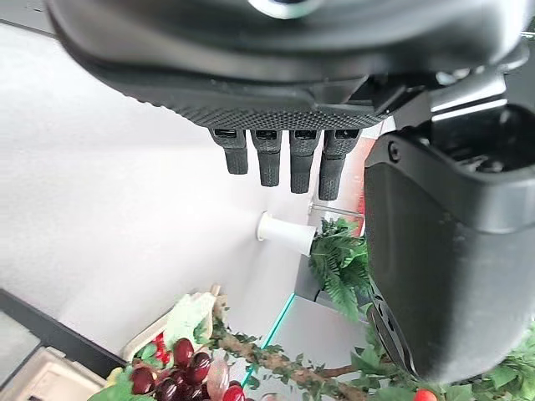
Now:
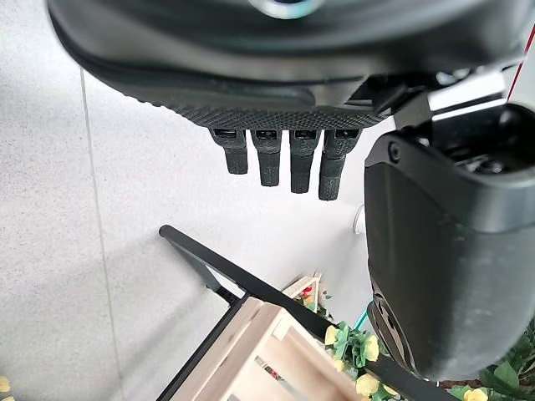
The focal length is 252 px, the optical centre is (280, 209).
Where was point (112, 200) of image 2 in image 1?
out of view
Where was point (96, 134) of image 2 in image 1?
out of view
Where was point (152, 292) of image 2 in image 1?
out of view
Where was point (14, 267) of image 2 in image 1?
out of view
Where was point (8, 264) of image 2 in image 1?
out of view
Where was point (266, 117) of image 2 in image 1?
on the gripper
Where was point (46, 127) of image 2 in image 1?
out of view
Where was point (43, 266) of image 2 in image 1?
out of view
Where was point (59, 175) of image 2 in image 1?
out of view
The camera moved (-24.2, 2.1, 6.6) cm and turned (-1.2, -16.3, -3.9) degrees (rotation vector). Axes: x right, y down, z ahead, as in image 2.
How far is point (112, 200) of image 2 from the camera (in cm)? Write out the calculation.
Same point in image 1: out of view, so can't triangulate
Estimated depth ≈ 51.5 cm
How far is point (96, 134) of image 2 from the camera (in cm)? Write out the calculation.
Same point in image 1: out of view, so can't triangulate
Estimated depth ≈ 45.9 cm
